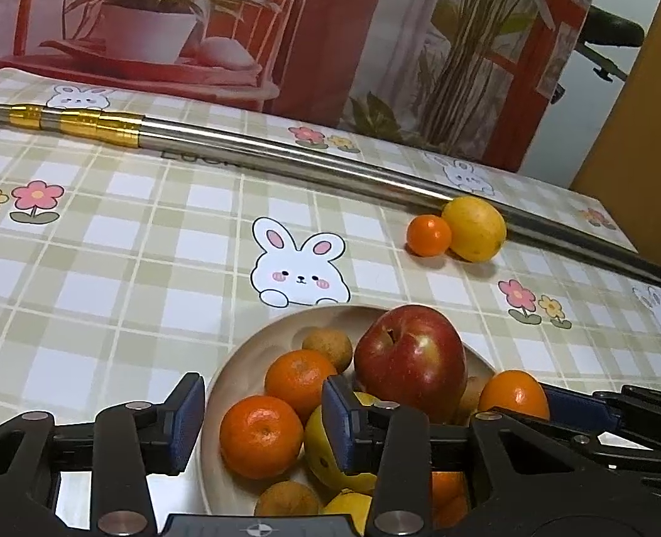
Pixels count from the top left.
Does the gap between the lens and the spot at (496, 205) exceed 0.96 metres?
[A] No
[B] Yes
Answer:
A
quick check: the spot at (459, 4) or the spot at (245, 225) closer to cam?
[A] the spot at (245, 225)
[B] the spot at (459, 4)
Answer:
A
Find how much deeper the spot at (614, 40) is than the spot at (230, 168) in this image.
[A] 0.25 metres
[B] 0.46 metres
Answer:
B
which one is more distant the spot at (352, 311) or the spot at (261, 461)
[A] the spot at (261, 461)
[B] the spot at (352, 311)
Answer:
B
